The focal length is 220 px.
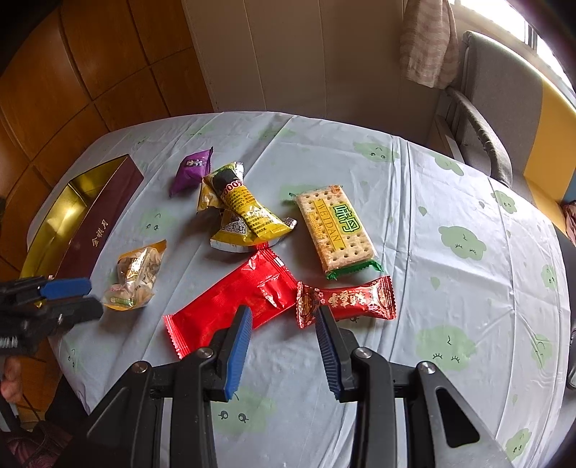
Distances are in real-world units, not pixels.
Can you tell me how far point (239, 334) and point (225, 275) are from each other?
110 mm

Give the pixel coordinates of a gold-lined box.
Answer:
[90, 223]

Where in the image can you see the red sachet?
[234,302]

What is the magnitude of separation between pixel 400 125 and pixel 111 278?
1331mm

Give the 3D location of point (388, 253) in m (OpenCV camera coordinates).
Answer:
(0.100, 0.002, 0.192)

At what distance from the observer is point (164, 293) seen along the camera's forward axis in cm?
19.1

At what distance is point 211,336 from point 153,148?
400mm

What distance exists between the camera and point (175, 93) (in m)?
0.947

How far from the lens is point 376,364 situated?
2.60 inches

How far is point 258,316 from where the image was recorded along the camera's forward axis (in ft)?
0.527

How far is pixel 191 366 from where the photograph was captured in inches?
2.61

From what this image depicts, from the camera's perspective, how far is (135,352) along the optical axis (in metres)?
0.161

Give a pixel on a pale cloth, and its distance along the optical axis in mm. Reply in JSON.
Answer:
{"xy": [414, 216], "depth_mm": 210}

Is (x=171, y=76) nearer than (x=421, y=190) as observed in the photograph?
No

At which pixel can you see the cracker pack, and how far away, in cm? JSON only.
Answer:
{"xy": [337, 230], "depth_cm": 18.7}

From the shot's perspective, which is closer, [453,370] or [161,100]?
[453,370]

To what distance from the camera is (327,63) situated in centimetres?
80.6

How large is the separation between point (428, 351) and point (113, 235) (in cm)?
39.2

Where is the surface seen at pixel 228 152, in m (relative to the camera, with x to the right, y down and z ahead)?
(-0.081, -0.147, 0.298)

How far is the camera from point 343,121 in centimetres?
108.5
